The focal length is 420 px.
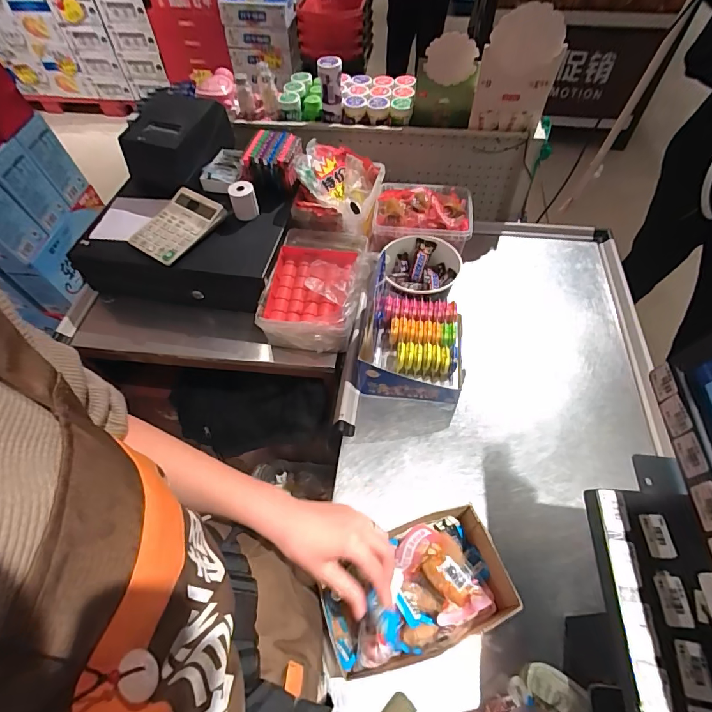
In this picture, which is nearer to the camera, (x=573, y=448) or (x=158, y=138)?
(x=573, y=448)

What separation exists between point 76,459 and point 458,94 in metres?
1.080

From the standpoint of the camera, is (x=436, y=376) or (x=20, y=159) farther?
(x=20, y=159)

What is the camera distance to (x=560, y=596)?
22.29 inches

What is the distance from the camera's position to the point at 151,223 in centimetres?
83.7

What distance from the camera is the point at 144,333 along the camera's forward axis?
85.3 cm

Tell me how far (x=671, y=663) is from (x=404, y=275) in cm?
66.7

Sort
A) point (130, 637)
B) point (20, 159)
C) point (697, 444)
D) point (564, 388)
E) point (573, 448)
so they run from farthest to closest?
point (20, 159)
point (564, 388)
point (573, 448)
point (697, 444)
point (130, 637)

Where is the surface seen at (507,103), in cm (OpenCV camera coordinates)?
(34.3, -57.2, 94.1)

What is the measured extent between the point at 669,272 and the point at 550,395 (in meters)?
1.041

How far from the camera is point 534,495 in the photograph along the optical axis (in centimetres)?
64.7

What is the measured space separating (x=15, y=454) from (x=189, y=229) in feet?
2.269

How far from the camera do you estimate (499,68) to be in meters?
0.882

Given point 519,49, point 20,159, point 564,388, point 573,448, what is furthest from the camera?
point 20,159

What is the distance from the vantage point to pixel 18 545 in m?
0.187

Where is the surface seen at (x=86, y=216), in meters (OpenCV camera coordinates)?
(-0.794, -0.412, 1.222)

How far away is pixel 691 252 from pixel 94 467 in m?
1.681

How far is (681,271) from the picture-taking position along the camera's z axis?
1.392 meters

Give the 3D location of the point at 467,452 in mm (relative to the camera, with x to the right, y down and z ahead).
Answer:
(182, 157, 682)

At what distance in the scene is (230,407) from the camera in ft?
3.094

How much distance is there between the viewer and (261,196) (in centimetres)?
87.9

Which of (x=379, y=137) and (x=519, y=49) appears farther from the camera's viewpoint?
(x=379, y=137)

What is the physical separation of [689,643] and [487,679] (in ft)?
0.953
